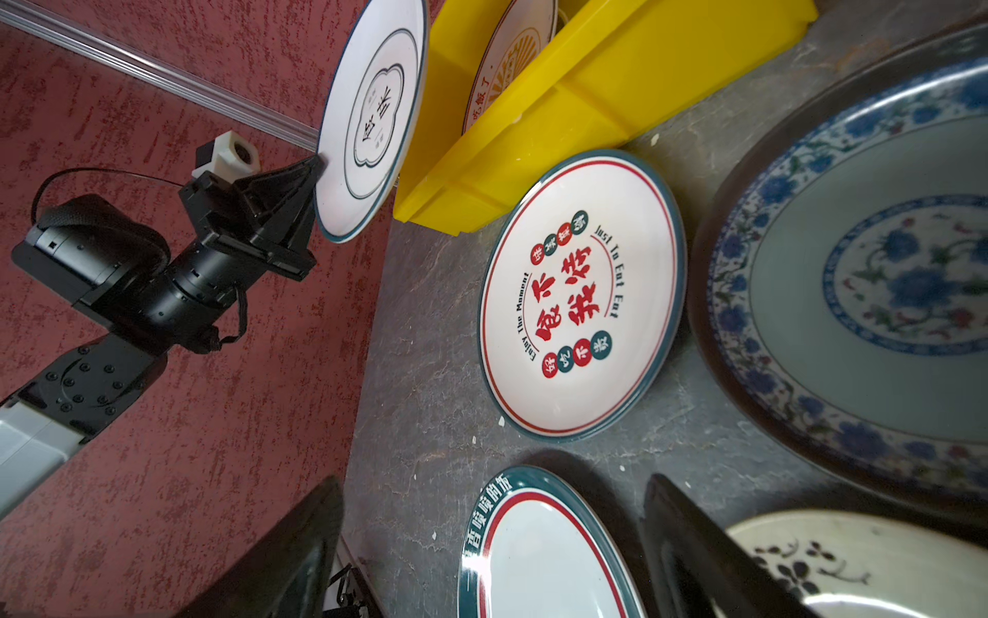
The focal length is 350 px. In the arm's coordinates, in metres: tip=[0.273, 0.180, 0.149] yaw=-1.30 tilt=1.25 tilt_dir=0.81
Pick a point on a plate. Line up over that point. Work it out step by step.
Plate: pixel (581, 299)
Spot straight below the gripper: (732, 494)
Gap right in the picture ≈ -0.061 m
Gap up in the picture ≈ 0.120 m
Picture right, in the arm's axes = (cos(yaw), sin(yaw)) = (cos(-1.30), sin(-1.30)) = (0.267, -0.964)
Picture up, in the arm's axes = (-sin(yaw), cos(yaw)) = (0.964, 0.267)
Move = gap right · picture right + gap up · picture up = -0.061 · (0.267, -0.964) + 0.120 · (0.964, 0.267) = (0.099, 0.091) m
Goal = tip + move = (0.273, 0.180) + (0.099, 0.091) = (0.372, 0.271) m
Length of the move = √(0.099² + 0.091²) = 0.134 m
Lined up before the move (within 0.02 m)? 0.134 ≥ 0.02, so no
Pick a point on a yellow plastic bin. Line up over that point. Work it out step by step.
Yellow plastic bin: pixel (636, 58)
Spot straight below the gripper: (732, 494)
Gap right in the picture ≈ 0.043 m, after correcting for the viewing angle (in raw pixels, the point is left of the landing spot)
Gap up in the picture ≈ 0.197 m
Picture right, in the arm's axes = (cos(yaw), sin(yaw)) = (cos(-1.30), sin(-1.30)) = (0.267, -0.964)
Picture up, in the arm's axes = (-sin(yaw), cos(yaw)) = (0.964, 0.267)
Move = gap right · picture right + gap up · picture up = 0.043 · (0.267, -0.964) + 0.197 · (0.964, 0.267) = (0.201, 0.011) m
Goal = tip + move = (0.273, 0.180) + (0.201, 0.011) = (0.474, 0.191) m
Length of the move = √(0.201² + 0.011²) = 0.201 m
Lined up before the move (within 0.02 m)? 0.201 ≥ 0.02, so no
